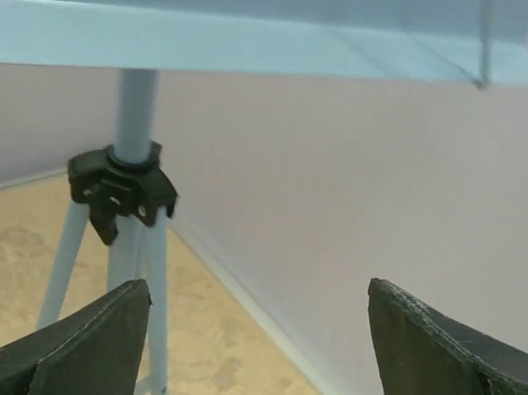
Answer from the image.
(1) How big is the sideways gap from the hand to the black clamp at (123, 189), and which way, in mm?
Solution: 73 mm left
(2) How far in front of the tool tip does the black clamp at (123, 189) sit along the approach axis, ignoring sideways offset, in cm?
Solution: Roughly 11 cm
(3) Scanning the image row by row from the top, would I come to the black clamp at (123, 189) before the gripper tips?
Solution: Yes
